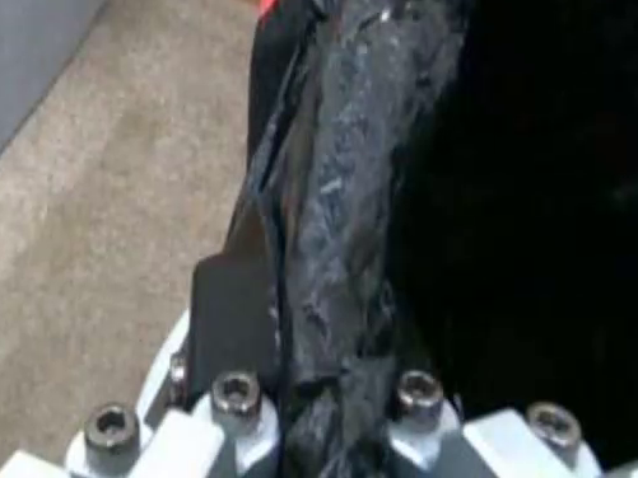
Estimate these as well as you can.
(1) Give the pixel coordinates of a crinkly black bag.
Solution: column 573, row 106
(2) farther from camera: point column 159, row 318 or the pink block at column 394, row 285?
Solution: There isn't a pink block in this view.
(3) Estimate the distance between the camera and point column 158, row 50.
Solution: about 70.0 cm
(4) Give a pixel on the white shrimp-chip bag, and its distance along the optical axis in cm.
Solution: I can't see the white shrimp-chip bag here.
